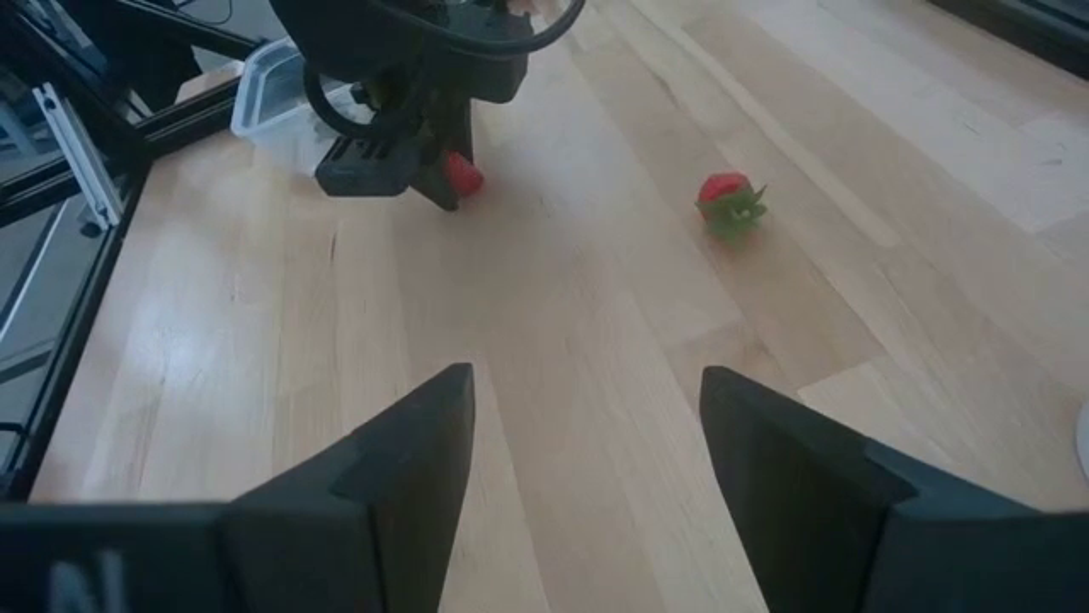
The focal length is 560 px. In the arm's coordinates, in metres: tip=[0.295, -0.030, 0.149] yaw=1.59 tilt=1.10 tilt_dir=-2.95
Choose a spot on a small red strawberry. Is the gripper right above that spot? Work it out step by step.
Small red strawberry: at (463, 172)
Where the gripper would land: (689, 596)
Gap right in the image ~ -0.116 m
Gap up in the image ~ 0.289 m
Image right, in the arm's axes = (cos(yaw), sin(yaw)) = (cos(1.59), sin(1.59)) = (-0.019, 1.000)
Image up, in the arm's axes = (-sin(yaw), cos(yaw)) = (-1.000, -0.019)
Move = gap right * image right + gap up * image up = -0.116 * (-0.019, 1.000) + 0.289 * (-1.000, -0.019) = (-0.287, -0.121) m
Goal = tip + move = (0.295, -0.030) + (-0.287, -0.121) = (0.008, -0.151) m
Length of the move = sqrt((-0.287)**2 + (-0.121)**2) = 0.311 m
Lined up (within 0.02 m)? 0.311 >= 0.02, so no
